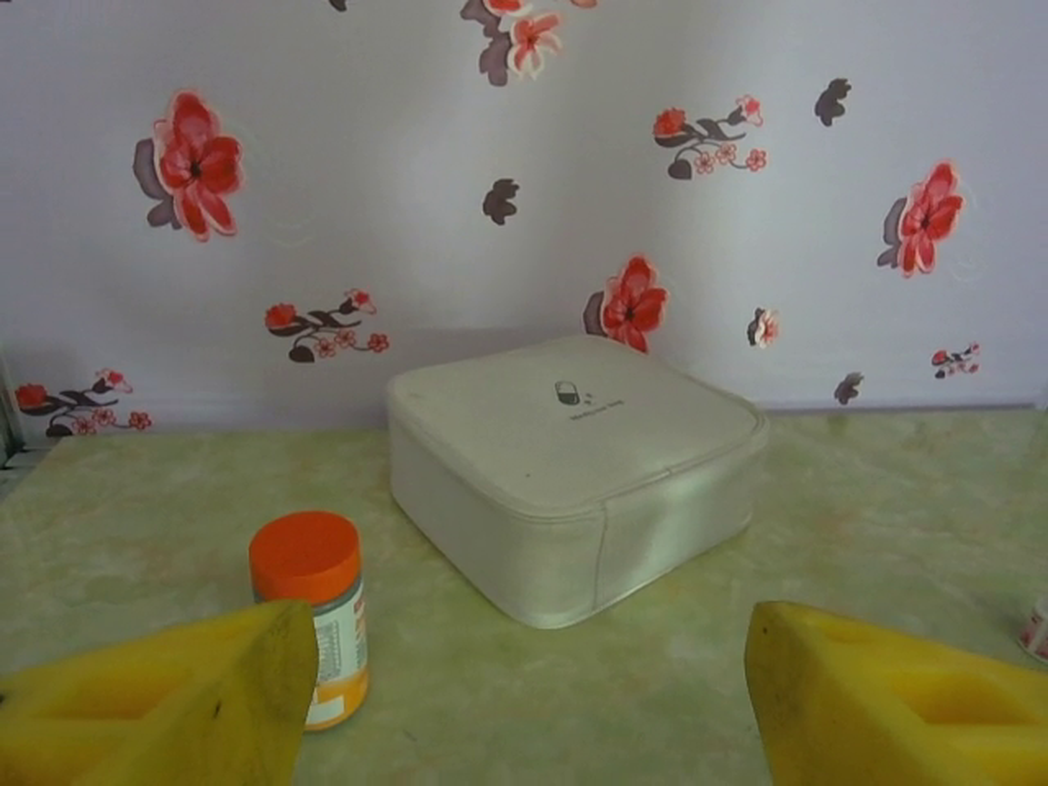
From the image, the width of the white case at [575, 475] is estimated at 279 millimetres.
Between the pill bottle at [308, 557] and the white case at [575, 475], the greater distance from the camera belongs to the white case.
